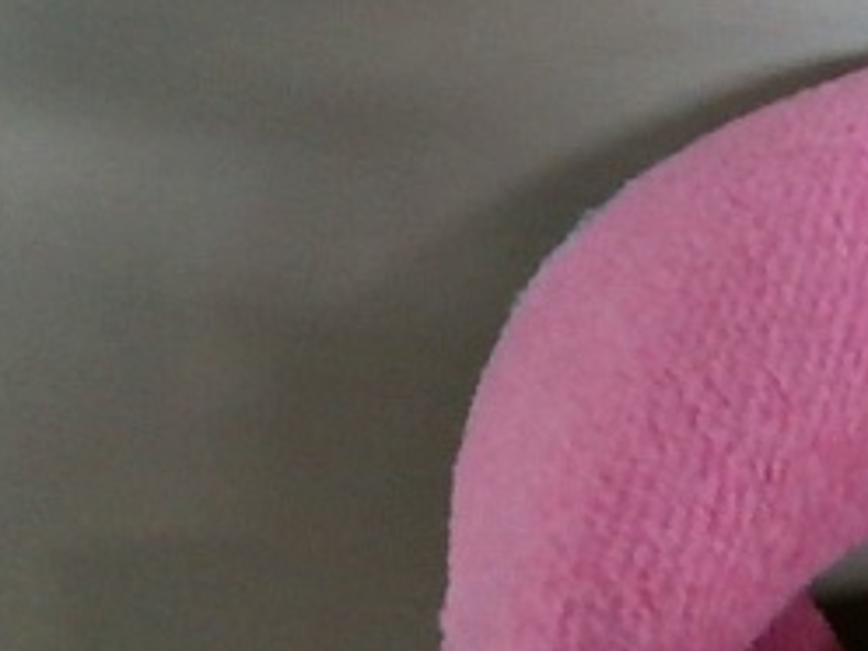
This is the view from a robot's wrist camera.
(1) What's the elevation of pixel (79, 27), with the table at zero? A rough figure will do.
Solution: 0 mm
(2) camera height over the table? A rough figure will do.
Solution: 157 mm
